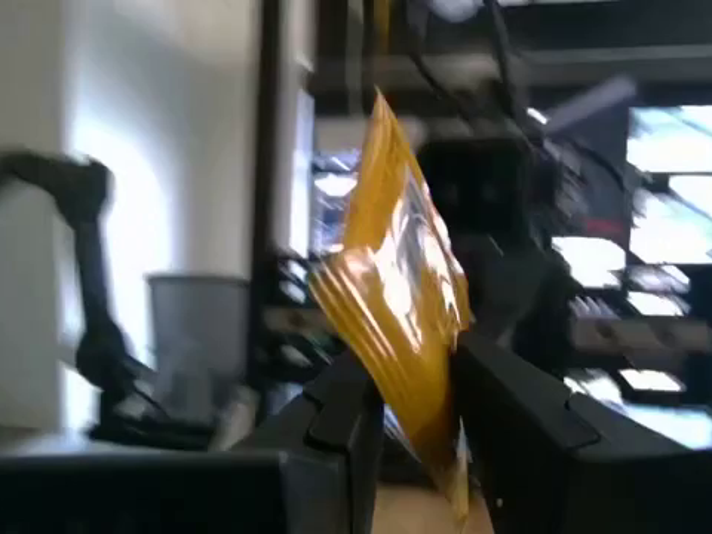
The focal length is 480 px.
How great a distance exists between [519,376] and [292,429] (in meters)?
0.04

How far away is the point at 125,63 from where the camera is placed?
2.20 m

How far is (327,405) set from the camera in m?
0.07

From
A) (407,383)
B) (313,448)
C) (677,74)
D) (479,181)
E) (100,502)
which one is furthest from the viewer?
(677,74)

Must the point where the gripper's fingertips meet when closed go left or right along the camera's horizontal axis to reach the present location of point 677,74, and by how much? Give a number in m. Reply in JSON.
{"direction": "right", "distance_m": 1.782}

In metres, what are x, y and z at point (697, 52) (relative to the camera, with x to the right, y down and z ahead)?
(1.910, -1.198, 2.555)

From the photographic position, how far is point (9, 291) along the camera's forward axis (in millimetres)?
1707

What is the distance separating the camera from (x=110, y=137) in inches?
82.07

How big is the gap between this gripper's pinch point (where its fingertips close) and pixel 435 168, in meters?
0.12

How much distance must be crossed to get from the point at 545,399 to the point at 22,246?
2.04 meters

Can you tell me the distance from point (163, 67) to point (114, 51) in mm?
232

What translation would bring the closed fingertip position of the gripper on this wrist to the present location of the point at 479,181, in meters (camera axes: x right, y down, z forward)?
(0.038, -0.056, 0.097)

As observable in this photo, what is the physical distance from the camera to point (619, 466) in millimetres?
47

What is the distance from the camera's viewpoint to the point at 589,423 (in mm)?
62

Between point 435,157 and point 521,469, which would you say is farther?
point 435,157

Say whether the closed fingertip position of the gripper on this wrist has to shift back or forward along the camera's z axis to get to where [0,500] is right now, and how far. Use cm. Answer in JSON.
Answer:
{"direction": "back", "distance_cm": 7.3}

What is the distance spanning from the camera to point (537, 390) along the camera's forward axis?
73 mm

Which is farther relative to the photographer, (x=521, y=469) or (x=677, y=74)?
(x=677, y=74)

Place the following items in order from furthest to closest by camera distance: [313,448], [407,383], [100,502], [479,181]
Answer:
[479,181], [407,383], [313,448], [100,502]

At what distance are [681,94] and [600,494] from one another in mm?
3247

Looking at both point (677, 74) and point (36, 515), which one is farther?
point (677, 74)

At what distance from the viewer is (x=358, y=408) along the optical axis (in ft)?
0.23

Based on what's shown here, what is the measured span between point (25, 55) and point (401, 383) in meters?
2.49

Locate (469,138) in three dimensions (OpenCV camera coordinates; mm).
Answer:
(51, -58, 214)

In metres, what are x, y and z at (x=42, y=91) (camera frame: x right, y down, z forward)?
(-1.266, -0.710, 1.988)

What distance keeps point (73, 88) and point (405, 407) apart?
2346 mm

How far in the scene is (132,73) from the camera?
2.22 meters
